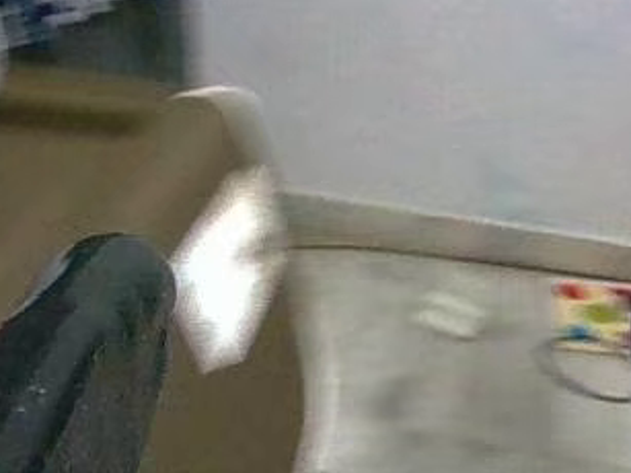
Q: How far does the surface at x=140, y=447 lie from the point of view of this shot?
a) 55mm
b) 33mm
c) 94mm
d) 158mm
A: c
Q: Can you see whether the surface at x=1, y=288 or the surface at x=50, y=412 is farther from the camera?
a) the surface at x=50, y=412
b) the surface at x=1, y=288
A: b
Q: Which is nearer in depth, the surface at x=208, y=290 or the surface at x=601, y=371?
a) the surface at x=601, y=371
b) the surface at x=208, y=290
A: b
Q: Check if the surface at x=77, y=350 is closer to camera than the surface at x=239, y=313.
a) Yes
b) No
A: a
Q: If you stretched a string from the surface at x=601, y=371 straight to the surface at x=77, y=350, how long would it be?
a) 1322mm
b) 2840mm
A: a
